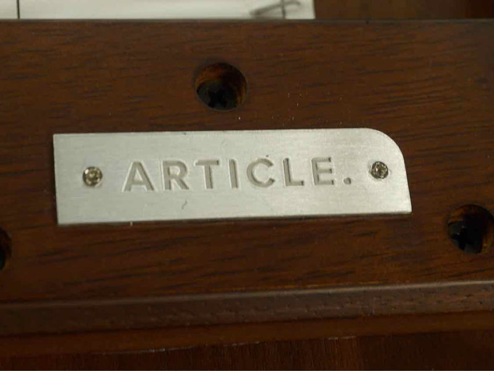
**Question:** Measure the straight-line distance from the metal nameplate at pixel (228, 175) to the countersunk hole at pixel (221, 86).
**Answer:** About 2.0 centimeters

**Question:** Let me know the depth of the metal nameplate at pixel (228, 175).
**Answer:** About 24.6 centimeters

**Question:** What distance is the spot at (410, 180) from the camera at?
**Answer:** About 25.5 centimeters

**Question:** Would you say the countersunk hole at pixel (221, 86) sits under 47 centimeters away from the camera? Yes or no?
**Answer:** Yes

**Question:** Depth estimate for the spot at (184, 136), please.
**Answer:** About 24.7 centimeters

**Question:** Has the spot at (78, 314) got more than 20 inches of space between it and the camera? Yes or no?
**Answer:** No

